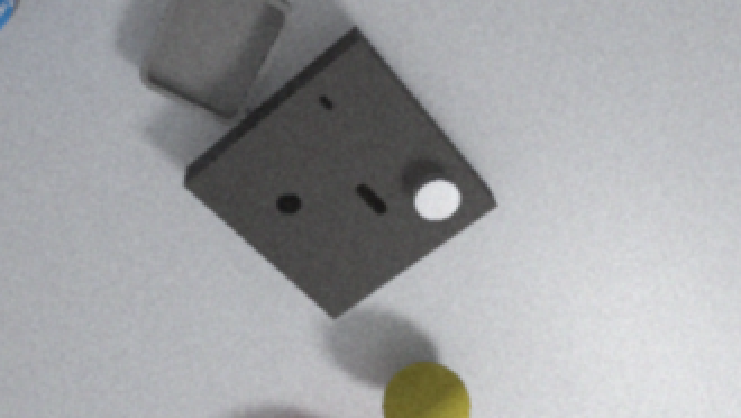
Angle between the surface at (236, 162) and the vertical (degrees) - 89°
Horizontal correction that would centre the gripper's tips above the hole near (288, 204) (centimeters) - 13.9 centimeters
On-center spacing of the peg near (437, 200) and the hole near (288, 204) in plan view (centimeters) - 9.2 centimeters
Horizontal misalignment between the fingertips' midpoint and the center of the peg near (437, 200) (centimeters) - 15.6 centimeters
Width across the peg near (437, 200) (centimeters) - 2.7 centimeters
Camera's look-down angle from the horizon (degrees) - 59°
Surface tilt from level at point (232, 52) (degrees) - 0°
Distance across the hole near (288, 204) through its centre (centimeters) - 1.6 centimeters
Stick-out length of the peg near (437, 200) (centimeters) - 1.0 centimeters
